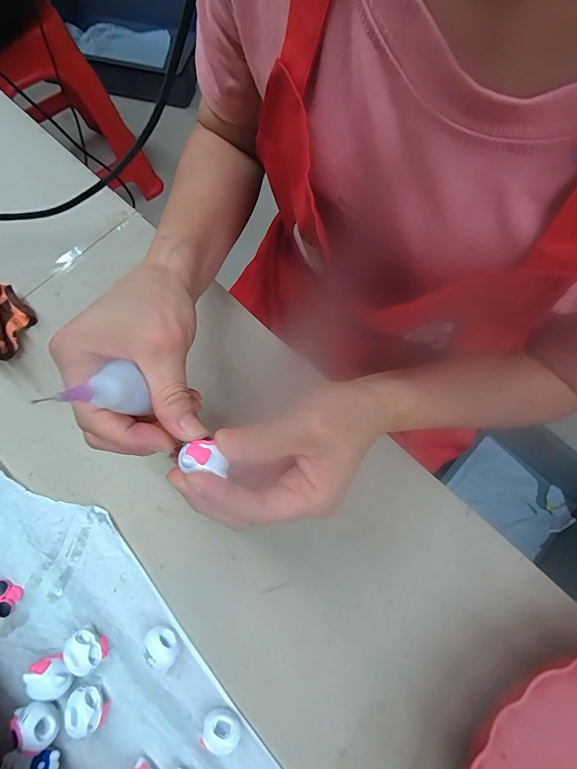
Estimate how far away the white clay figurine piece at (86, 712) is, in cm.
23.1
